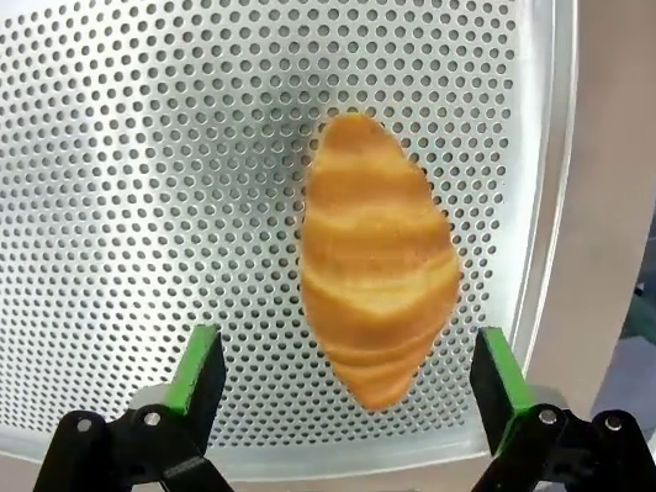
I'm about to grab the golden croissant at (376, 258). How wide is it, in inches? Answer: 2.6
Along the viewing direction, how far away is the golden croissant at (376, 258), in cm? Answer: 16.3
